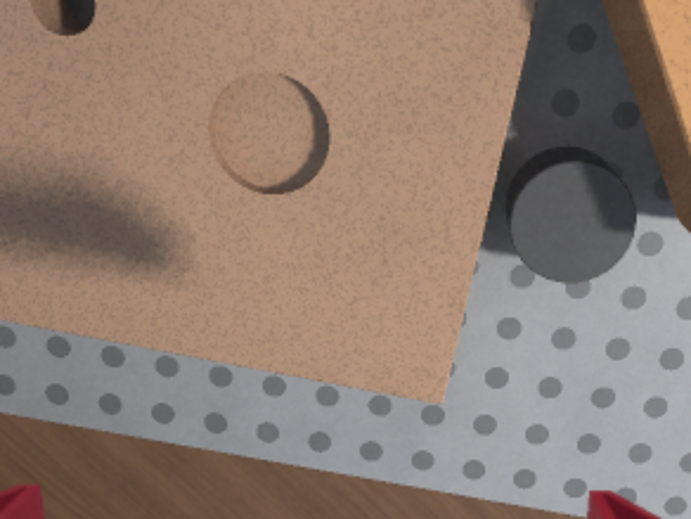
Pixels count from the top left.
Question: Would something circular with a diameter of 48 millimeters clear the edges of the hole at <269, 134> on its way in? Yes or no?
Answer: no

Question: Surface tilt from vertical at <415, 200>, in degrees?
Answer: 90

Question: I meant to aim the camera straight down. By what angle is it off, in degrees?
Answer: 19

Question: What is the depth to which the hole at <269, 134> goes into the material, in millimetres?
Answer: 6

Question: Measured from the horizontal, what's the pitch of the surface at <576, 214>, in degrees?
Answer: 0

